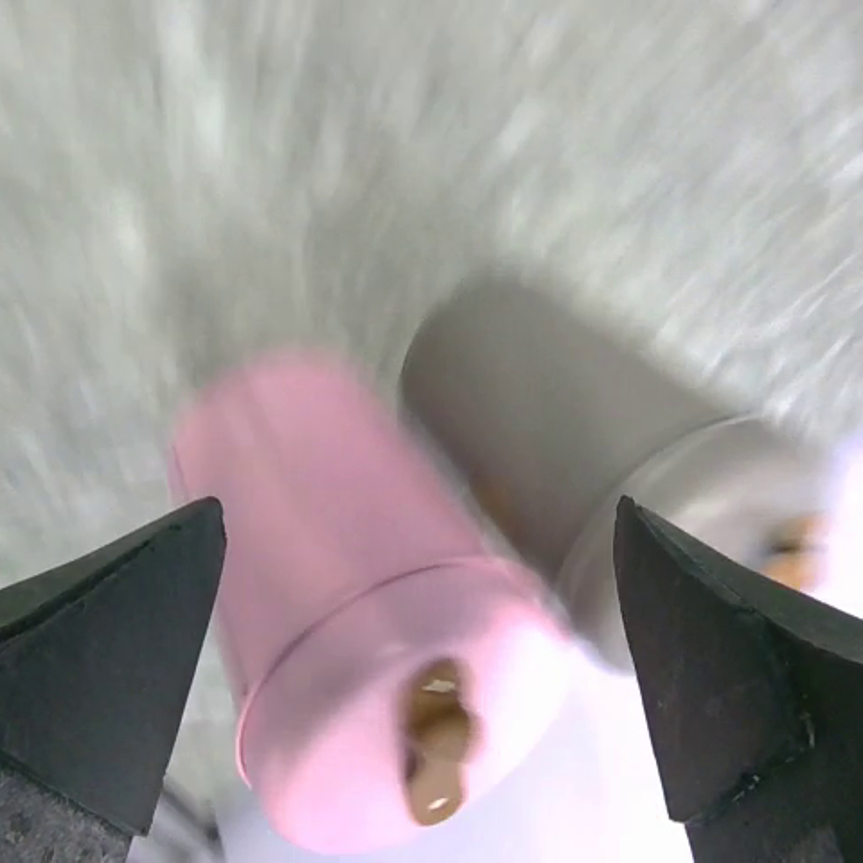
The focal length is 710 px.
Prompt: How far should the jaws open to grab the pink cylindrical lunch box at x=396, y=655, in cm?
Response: Roughly 9.1 cm.

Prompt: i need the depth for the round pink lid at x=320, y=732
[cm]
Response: Roughly 18.8 cm.

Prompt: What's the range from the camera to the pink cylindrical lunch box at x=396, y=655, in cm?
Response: Roughly 19.0 cm.

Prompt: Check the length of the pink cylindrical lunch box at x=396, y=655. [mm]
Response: Roughly 190 mm.

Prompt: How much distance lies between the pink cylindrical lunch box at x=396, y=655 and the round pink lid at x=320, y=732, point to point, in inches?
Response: Roughly 1.1 in.

